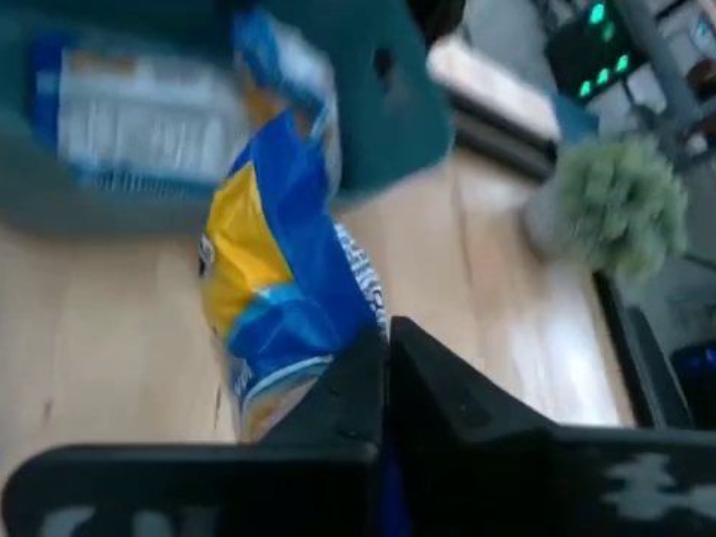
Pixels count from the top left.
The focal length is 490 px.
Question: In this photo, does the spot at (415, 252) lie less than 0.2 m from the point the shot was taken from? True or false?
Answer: false

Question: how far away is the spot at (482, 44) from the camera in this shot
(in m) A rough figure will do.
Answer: Estimated at 2.36 m.

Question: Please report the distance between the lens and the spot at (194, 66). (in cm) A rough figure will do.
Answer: About 32 cm.

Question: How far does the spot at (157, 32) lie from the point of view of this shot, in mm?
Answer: That's 317 mm.

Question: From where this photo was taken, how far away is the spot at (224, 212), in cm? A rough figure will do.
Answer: 11 cm.

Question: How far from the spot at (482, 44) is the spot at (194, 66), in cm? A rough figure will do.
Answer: Estimated: 236 cm.

